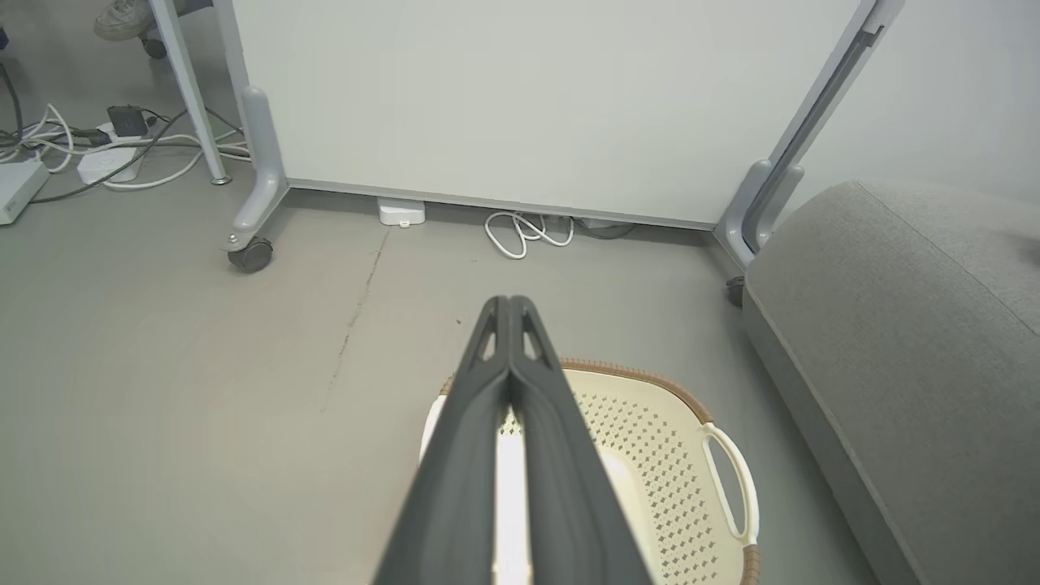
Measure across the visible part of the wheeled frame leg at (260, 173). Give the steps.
Real size ≈ 28.3 cm
Edges: (247, 270), (269, 107)
Size in the image = √((269 - 247)² + (270 - 107)²) = 164 px
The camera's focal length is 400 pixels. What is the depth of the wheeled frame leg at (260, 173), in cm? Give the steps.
Distance = focal length · real size / size in the image = 400 · 28.3 / 164 = 69.0 cm
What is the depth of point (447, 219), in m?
0.86
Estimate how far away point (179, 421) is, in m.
0.47
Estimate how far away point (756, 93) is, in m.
0.69
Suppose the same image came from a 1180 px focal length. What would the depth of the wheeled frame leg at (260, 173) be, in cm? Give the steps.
Distance = focal length · real size / size in the image = 1180 · 28.3 / 164 = 203.6 cm
